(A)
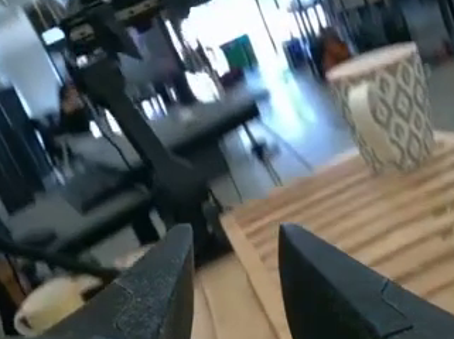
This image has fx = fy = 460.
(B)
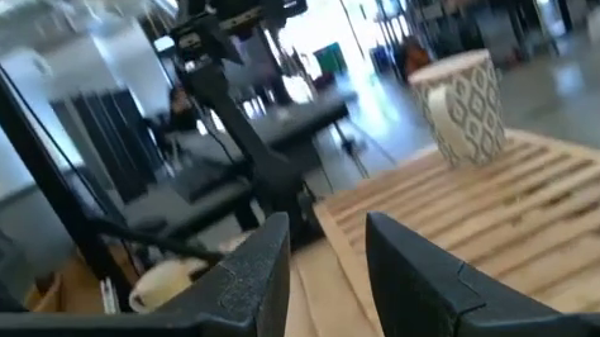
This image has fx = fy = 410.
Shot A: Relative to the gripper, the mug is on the right.
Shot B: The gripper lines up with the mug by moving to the right.
